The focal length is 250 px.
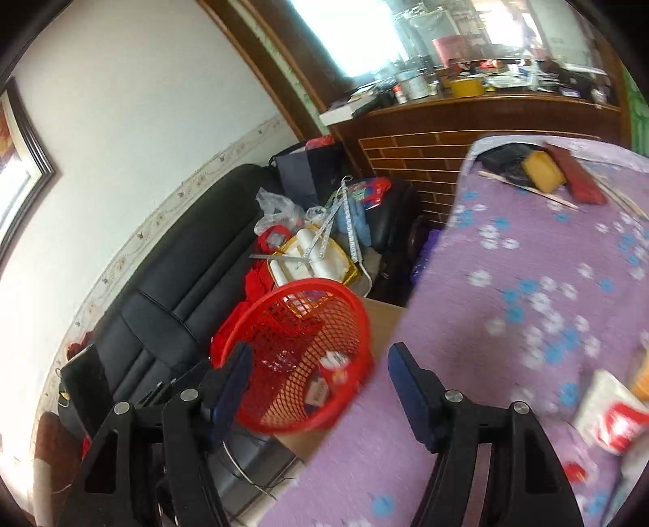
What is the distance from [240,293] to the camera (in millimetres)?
1034

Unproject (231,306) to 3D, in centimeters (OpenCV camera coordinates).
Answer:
(-38.3, 11.7, 101.5)

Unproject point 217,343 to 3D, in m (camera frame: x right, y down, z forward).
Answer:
(-0.419, 0.262, 0.930)

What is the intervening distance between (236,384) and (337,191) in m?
1.076

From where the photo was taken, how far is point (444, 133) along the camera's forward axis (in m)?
0.641

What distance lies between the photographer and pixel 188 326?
3.057 feet

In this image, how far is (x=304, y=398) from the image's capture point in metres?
0.373

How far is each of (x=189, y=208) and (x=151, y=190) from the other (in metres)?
0.250

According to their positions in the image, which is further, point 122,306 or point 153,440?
point 122,306

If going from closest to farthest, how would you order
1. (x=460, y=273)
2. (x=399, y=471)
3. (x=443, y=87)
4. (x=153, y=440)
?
1. (x=153, y=440)
2. (x=399, y=471)
3. (x=460, y=273)
4. (x=443, y=87)

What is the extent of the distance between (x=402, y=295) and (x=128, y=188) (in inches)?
53.08

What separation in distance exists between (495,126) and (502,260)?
1.886ft

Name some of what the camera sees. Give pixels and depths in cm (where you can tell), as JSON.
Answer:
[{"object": "table", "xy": [527, 264], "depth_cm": 21.8}, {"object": "packet", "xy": [613, 418]}, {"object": "basket", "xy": [284, 292], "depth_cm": 35.2}, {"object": "yellow block", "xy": [542, 170]}, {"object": "black sofa", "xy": [183, 264], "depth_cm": 94.7}]

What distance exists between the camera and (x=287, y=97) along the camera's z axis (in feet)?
3.429

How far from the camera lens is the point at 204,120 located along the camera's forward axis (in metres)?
1.036

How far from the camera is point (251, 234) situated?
1073mm

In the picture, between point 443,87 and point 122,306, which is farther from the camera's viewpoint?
point 122,306

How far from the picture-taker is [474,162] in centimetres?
36.9
